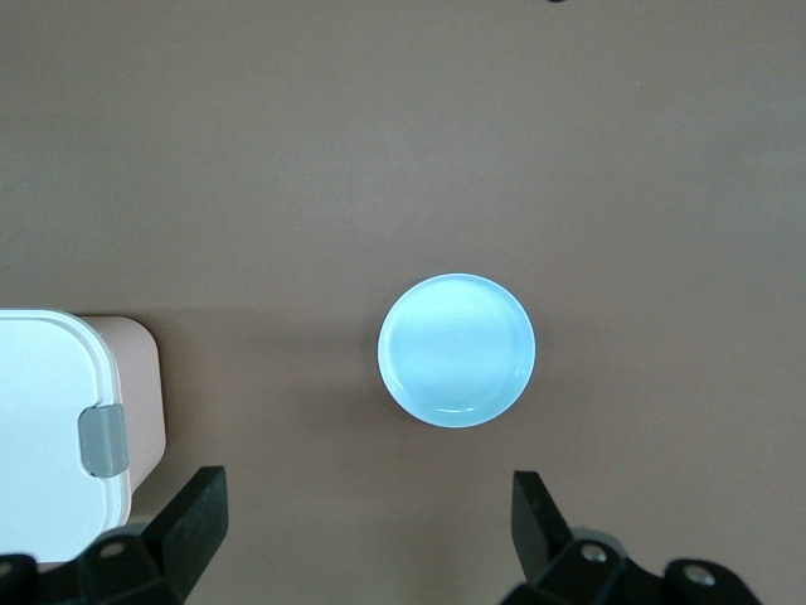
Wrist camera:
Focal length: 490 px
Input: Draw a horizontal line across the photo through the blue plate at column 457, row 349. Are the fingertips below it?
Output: Yes.
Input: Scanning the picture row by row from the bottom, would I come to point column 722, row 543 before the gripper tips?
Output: Yes.
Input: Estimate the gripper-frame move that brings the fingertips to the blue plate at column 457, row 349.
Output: In the gripper's frame, the offset from the fingertips to the blue plate at column 457, row 349 is 77mm right, 43mm down and 419mm forward.
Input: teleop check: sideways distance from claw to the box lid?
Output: The horizontal offset in the image from the tool tip to the box lid is 297mm left.
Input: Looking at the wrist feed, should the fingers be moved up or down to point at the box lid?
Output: In the camera picture, the jaws need to travel toward the box lid by going down.
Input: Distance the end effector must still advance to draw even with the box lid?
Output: Projected onto the approach axis, the distance from the fingertips to the box lid comes to 265mm.
